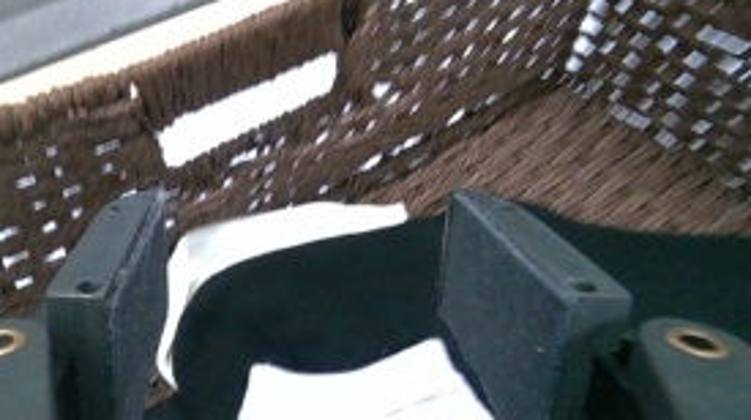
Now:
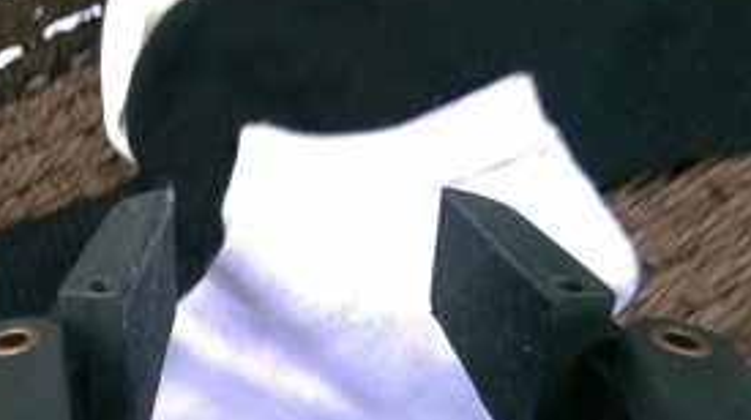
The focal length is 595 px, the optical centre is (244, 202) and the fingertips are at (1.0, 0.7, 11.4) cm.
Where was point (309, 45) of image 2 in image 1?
[298, 311]
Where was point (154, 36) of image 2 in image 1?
[194, 298]
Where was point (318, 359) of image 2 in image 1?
out of view
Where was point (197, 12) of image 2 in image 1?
[225, 284]
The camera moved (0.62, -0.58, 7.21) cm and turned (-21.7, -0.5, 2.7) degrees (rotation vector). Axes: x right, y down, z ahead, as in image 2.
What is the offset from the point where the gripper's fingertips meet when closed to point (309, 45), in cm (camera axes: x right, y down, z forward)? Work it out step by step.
Match in image 1: (298, 311)
Lens distortion: small
With the camera's turn undone = (298, 311) rotated by (21.7, 0.5, -2.7) degrees = (303, 80)
Shift in y = 80 − 45 = 35 px
Pixels from centre = 80 − 202 = -122 px
Depth = (focal length × move down − pixels from centre × move ahead) ÷ shift = (595 × (-0.58) − (-122) × 7.21) ÷ 35 = (-345.1 − (-879.62)) ÷ 35 = 534.52 ÷ 35 = 15.3 cm
Right of the camera = (x − centre x) × depth ÷ focal length = (309 − 244) × 15.3 ÷ 595 = 1.7 cm
Down from the camera = (y − centre y) × depth ÷ focal length = (45 − 202) × 15.3 ÷ 595 = -4.0 cm
From the fingertips = (right, down, depth) − fingertips = (1.7, -4.0, 15.3) − (1.0, 0.7, 11.4) = (0.7, -4.7, 3.9) cm
Between the fingers? no
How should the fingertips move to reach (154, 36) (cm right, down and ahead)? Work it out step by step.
Match in image 1: (194, 298)
Lens distortion: small
With the camera's turn undone = (194, 298) rotated by (21.7, 0.5, -2.7) degrees = (198, 72)
Shift in x = 198 − 154 = 44 px
Pixels from centre = 198 − 244 = -46 px
Depth = (focal length × move right − pixels from centre × move ahead) ÷ shift = (595 × 0.62 − (-46) × 7.21) ÷ 44 = (368.9 − (-331.66)) ÷ 44 = 700.56 ÷ 44 = 15.9 cm
Right of the camera = (x − centre x) × depth ÷ focal length = (154 − 244) × 15.9 ÷ 595 = -2.4 cm
Down from the camera = (y − centre y) × depth ÷ focal length = (36 − 202) × 15.9 ÷ 595 = -4.4 cm
From the fingertips = (right, down, depth) − fingertips = (-2.4, -4.4, 15.9) − (1.0, 0.7, 11.4) = (-3.4, -5.1, 4.5) cm
Between the fingers? no
